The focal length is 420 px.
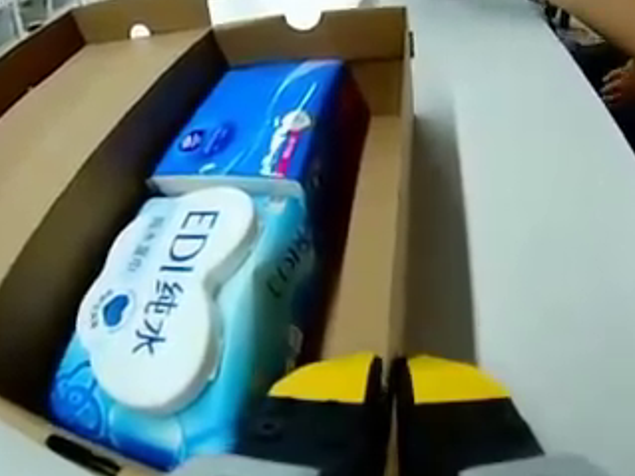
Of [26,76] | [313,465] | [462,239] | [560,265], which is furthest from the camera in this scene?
[26,76]

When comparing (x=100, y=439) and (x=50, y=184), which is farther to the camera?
(x=50, y=184)

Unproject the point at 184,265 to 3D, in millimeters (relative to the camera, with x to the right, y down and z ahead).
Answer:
(-55, 13, 169)

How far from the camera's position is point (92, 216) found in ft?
0.627

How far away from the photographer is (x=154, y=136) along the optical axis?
23.6 centimetres

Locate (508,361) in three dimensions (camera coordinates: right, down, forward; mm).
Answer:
(88, 62, 180)

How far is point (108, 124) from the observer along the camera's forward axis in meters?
0.205

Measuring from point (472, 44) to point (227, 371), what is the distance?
41.7cm

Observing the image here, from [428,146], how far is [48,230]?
254 millimetres

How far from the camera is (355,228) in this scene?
0.245 metres

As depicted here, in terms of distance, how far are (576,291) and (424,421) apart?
0.538ft

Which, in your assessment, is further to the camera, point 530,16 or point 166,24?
point 530,16

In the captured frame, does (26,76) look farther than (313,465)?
Yes

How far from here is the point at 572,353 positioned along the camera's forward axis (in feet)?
0.566

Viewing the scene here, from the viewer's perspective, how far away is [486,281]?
212 mm

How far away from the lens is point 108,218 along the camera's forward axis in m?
0.203

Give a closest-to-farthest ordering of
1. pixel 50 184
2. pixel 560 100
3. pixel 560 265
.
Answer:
pixel 50 184 → pixel 560 265 → pixel 560 100

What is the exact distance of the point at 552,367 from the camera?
6.73 inches

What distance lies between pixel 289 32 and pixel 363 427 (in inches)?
10.92

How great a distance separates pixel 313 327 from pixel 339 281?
30 millimetres

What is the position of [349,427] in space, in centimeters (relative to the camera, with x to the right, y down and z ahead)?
(0.5, 3.7, 7.6)

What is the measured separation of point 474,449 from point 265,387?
0.103 m

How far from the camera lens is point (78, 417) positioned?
0.140 metres
